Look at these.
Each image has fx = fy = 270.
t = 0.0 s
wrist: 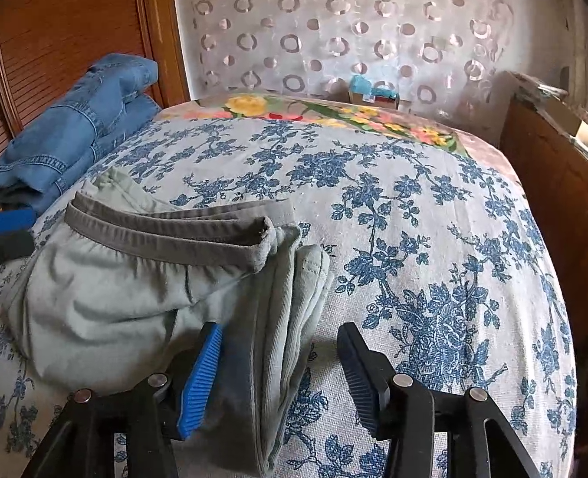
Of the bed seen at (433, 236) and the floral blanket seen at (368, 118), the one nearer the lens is the bed.
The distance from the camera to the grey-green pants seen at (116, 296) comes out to 120 mm.
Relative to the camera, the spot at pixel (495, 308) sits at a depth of 142 mm.
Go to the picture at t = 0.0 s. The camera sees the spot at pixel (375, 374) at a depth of 79 mm.
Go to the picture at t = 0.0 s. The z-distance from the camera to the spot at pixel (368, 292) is 152 mm.
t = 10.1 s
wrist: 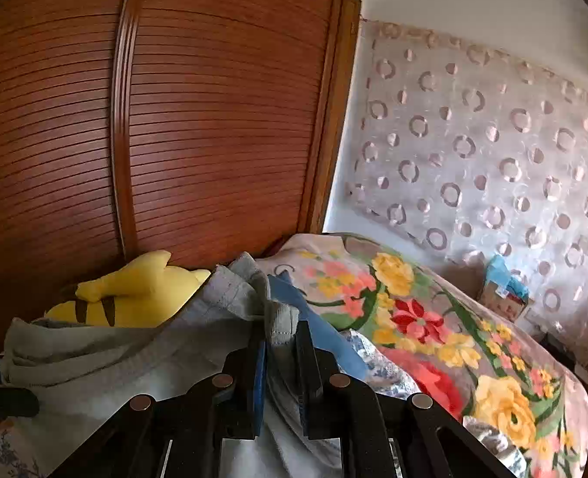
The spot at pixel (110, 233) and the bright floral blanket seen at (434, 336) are 940 mm apart.
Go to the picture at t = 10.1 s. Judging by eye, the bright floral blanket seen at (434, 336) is 699 mm from the camera.
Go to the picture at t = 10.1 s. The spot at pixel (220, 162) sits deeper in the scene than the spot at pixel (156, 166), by 137 mm.
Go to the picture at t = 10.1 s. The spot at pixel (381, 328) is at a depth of 695 mm.
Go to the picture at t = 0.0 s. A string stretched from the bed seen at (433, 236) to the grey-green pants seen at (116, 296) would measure 212 mm.
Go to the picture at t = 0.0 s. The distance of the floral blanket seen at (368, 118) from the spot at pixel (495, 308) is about 1028 mm.
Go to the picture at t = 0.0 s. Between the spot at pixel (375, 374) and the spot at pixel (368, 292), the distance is 76 mm.
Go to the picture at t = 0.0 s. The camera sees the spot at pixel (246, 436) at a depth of 91 mm.
